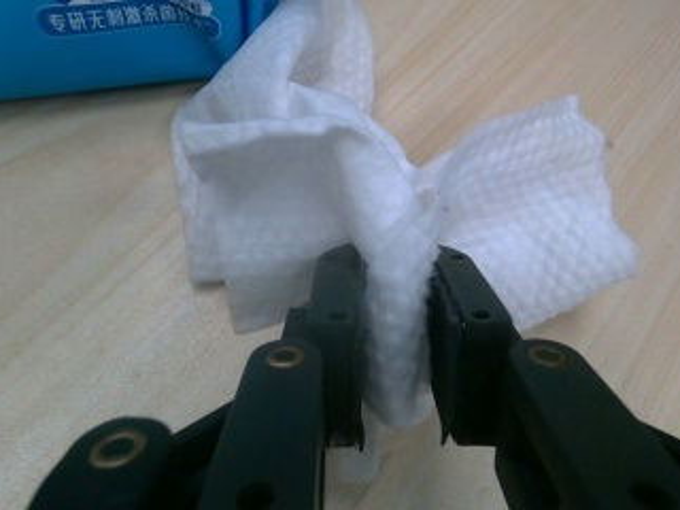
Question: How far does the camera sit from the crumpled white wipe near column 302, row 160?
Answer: 3.6 in

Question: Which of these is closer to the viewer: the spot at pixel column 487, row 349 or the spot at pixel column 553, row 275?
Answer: the spot at pixel column 487, row 349

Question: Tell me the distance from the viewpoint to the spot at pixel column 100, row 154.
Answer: 4.7 in

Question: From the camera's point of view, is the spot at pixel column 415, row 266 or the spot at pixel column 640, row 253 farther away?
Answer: the spot at pixel column 640, row 253

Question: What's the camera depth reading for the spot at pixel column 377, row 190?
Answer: 3.4 in

